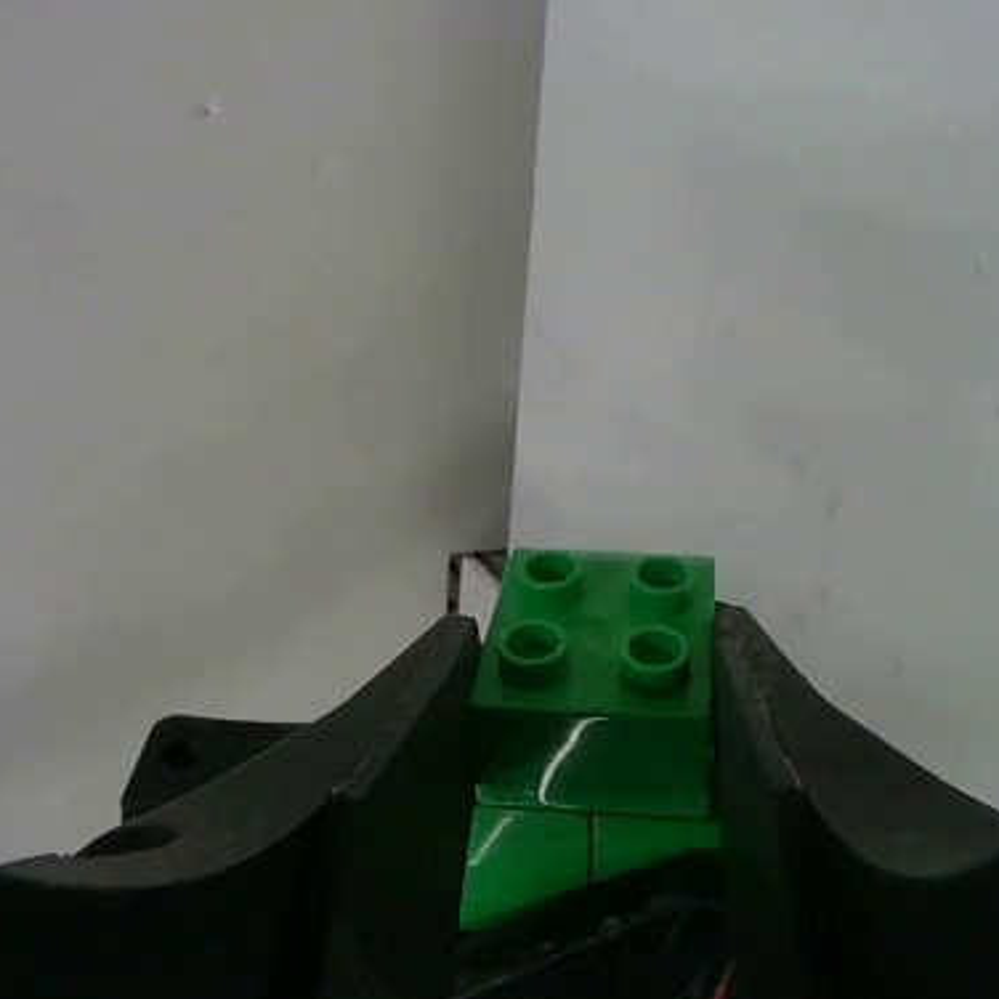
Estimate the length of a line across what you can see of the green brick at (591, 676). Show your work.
Physical size ≈ 3.6 cm
Edges: (590, 810), (593, 553)
Size in pixels = √((593 - 590)² + (810 - 553)²) = 257 px
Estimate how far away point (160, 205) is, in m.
0.57
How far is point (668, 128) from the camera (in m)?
0.47
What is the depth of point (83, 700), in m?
0.64
